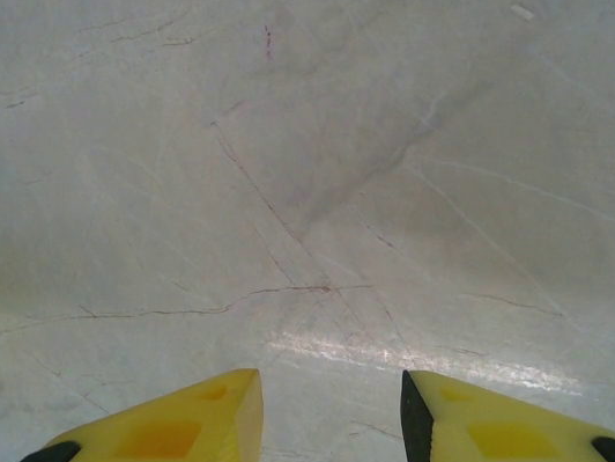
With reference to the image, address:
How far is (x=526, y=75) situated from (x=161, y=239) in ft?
0.383

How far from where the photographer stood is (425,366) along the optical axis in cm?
12.8

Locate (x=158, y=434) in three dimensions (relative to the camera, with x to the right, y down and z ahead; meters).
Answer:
(-0.023, 0.031, 0.071)

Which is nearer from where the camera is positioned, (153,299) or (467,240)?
(467,240)

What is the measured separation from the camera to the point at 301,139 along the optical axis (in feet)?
0.406

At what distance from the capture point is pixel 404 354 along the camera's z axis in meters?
0.129

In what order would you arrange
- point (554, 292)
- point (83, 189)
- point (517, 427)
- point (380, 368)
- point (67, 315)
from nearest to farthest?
point (517, 427)
point (554, 292)
point (380, 368)
point (83, 189)
point (67, 315)

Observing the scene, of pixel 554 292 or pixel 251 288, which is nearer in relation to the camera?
pixel 554 292

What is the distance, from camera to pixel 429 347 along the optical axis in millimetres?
126

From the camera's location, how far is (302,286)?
0.136 meters

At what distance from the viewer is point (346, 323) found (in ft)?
0.438

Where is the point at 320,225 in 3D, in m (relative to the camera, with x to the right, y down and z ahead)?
(0.004, -0.002, 0.128)

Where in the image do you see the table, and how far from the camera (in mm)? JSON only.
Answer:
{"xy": [354, 116], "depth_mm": 116}

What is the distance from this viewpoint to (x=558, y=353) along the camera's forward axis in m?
0.113

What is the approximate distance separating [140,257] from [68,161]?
0.041 metres

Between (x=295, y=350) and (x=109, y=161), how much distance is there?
0.283 ft

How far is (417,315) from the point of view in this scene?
0.124 meters

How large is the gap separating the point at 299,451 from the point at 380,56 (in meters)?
0.126

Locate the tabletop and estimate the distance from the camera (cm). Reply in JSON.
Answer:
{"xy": [423, 116], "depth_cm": 11.0}
